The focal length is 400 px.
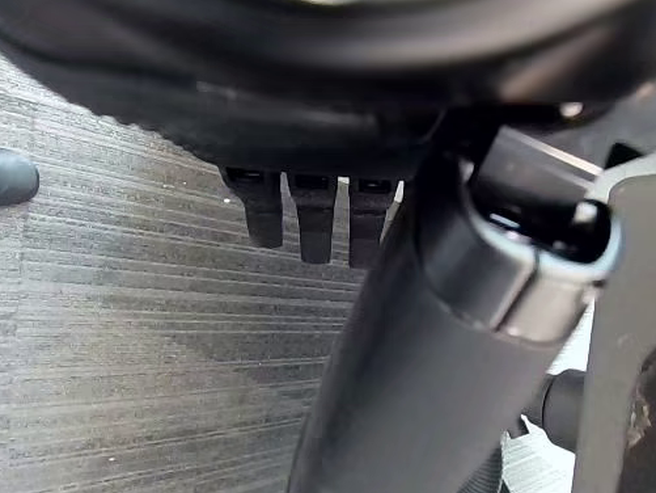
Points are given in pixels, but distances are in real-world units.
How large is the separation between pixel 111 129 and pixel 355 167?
61.0 centimetres

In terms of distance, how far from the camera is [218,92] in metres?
0.06

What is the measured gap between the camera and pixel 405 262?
0.198 feet

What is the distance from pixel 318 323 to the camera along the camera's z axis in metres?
0.75

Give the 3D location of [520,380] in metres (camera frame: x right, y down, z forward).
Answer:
(0.031, 0.022, 0.061)

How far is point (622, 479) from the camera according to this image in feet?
0.54

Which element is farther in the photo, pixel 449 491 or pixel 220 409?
pixel 220 409

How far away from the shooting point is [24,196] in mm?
542

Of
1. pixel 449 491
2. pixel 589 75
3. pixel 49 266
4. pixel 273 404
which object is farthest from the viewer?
pixel 273 404

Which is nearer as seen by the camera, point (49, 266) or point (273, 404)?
point (49, 266)

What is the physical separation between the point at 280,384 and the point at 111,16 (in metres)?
0.72

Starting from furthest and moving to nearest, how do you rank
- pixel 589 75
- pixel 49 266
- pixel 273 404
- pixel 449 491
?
pixel 273 404 > pixel 49 266 > pixel 449 491 > pixel 589 75

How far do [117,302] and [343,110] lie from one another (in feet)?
2.01

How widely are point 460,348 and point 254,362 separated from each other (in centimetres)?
67.0

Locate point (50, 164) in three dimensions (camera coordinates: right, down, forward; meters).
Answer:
(-0.345, -0.102, 0.558)

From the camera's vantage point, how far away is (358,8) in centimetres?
4.4

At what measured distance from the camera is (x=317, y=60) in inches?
1.95

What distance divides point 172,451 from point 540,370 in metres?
0.68

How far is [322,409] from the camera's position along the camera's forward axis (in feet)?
0.27

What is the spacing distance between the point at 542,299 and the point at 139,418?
2.181ft

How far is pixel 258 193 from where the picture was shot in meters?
0.12

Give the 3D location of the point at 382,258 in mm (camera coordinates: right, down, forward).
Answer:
(9, 2, 67)

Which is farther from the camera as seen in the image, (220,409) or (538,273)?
(220,409)
